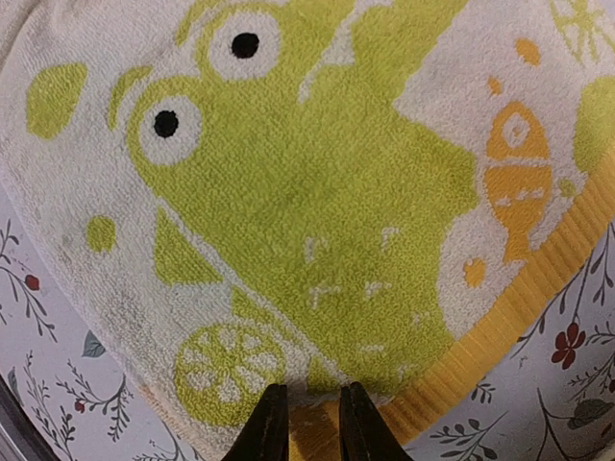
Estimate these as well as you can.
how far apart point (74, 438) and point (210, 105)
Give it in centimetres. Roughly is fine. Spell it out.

Seventeen centimetres.

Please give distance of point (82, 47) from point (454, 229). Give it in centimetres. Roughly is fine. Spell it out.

Fifteen centimetres.

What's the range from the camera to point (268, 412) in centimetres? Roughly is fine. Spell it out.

Seven centimetres.

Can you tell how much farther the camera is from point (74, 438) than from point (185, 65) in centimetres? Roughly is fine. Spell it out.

Two centimetres.

